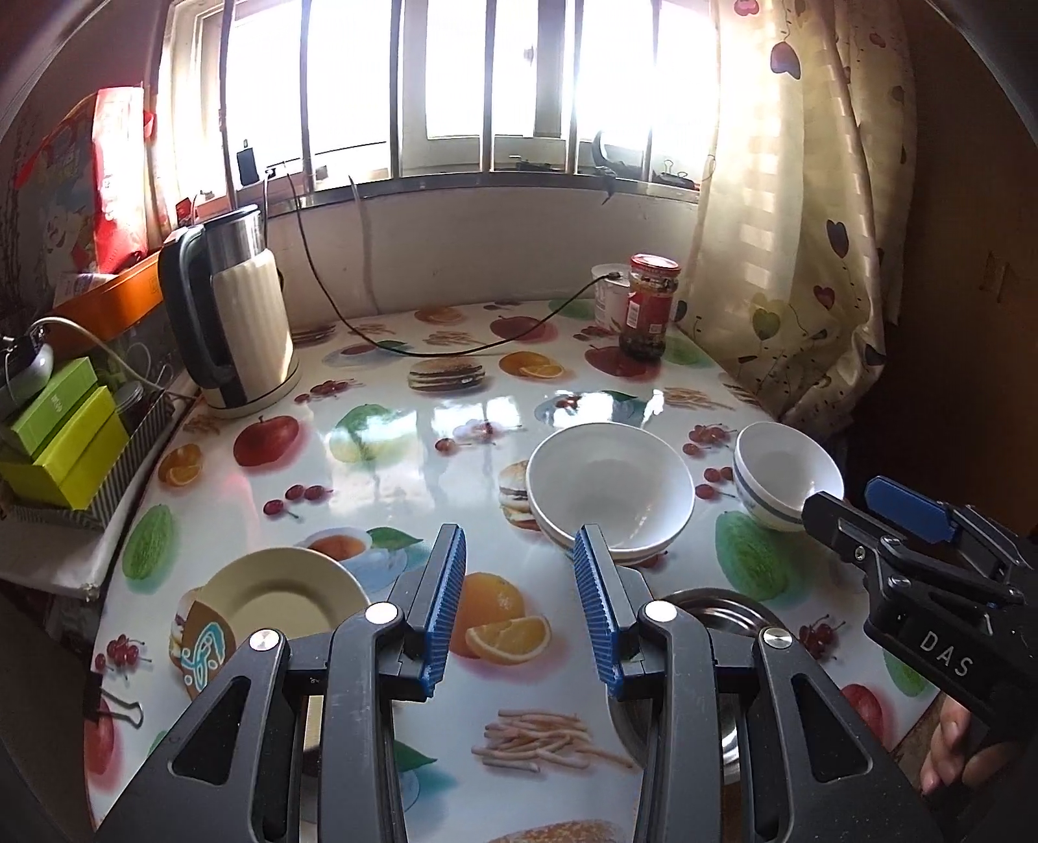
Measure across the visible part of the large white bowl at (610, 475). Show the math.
Real size ≈ 11.2 cm
Edges: (526, 471), (691, 509)
Apparent size = √((691 - 526)² + (509 - 471)²) = 169 px
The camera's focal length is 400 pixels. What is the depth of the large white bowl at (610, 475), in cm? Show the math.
Distance = focal length × real size / apparent size = 400 × 11.2 / 169 = 26.5 cm
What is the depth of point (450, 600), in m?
0.093
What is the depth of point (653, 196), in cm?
59.0
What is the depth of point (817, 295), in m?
0.542
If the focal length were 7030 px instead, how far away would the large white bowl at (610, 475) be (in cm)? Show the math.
Distance = focal length × real size / apparent size = 7030 × 11.2 / 169 = 465.9 cm
